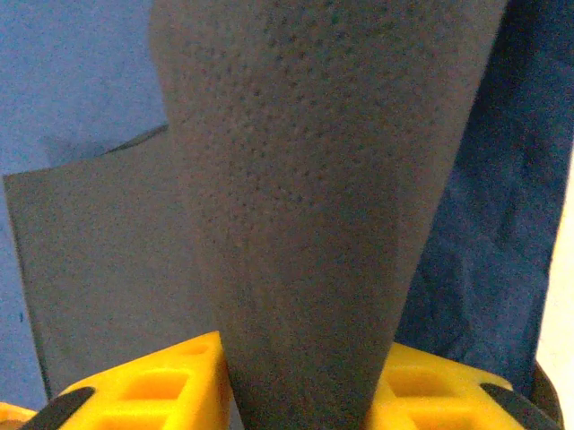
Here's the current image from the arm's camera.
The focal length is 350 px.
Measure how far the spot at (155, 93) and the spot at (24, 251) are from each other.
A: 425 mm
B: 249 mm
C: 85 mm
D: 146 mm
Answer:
C
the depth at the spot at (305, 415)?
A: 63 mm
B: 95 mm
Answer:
A
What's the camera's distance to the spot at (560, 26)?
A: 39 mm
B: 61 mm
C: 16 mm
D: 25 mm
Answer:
B
